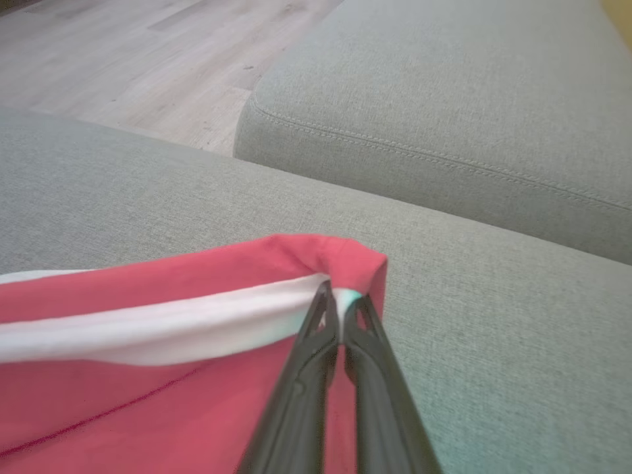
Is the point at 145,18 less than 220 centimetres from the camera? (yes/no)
yes
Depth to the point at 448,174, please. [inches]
about 13.2 inches
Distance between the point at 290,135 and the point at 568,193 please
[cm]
about 29.5 centimetres
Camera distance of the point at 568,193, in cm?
about 30.3 centimetres
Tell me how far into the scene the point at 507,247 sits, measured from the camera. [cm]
about 20.6 centimetres
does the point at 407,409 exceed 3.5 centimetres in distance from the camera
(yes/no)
yes
